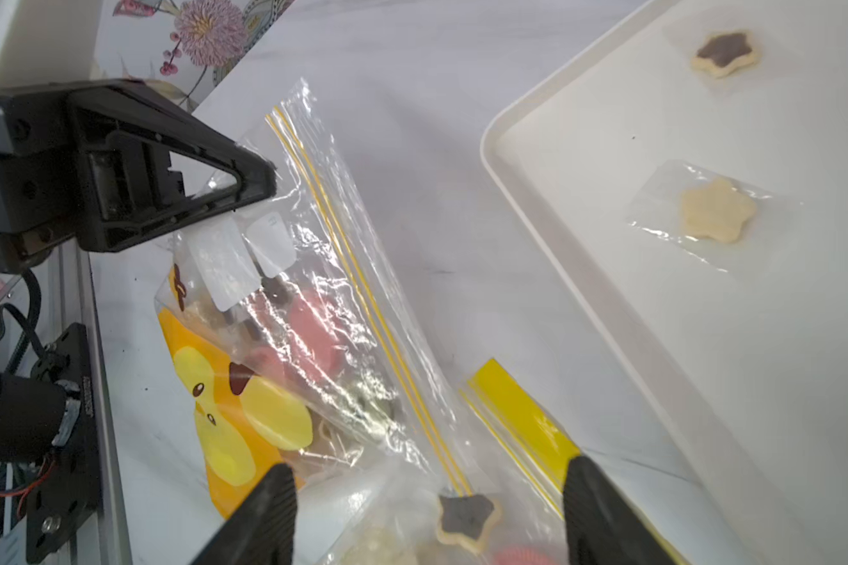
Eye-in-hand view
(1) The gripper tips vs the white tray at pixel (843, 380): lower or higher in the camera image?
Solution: lower
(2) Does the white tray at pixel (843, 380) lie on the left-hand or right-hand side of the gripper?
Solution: right
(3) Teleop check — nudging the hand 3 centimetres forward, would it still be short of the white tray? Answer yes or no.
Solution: yes
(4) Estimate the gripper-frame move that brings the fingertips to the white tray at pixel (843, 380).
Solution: right 15.9 centimetres, down 2.6 centimetres and forward 6.4 centimetres
